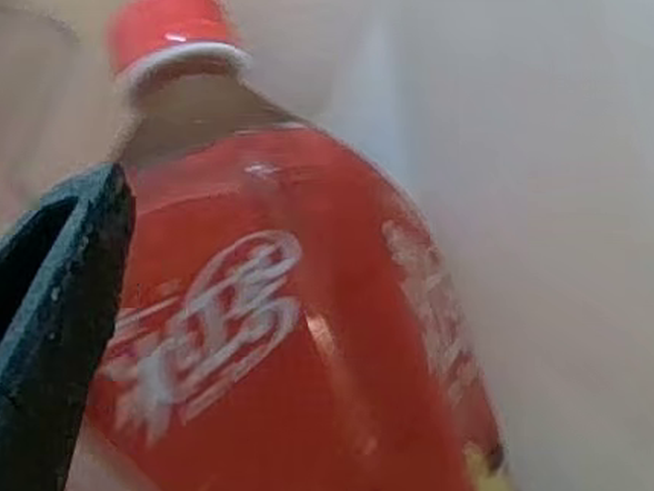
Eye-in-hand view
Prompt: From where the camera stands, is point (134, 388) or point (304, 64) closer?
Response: point (134, 388)

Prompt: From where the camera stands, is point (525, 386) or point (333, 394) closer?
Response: point (333, 394)

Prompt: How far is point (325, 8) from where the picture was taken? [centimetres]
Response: 26.0

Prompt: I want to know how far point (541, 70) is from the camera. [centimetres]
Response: 23.7

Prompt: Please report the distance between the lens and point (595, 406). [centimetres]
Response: 22.9

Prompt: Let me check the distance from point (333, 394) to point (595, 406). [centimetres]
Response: 8.5

